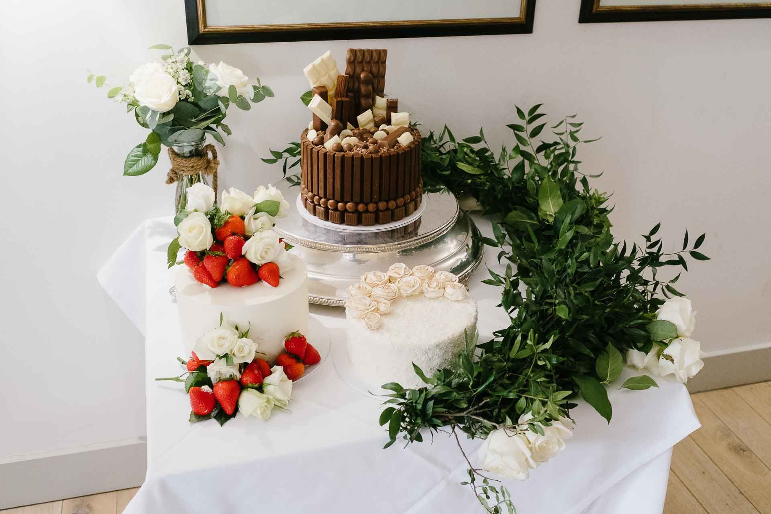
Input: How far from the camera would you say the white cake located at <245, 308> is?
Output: 5.3ft
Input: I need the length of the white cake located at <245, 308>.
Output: 0.7ft
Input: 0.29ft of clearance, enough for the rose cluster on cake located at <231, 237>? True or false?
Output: false
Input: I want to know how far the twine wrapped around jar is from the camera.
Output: 6.5ft
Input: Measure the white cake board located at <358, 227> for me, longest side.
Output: 0.8ft
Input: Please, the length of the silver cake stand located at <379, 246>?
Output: 1.2ft
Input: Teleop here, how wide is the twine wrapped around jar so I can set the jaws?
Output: 0.3ft
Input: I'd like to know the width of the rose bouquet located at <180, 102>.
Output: 0.8ft
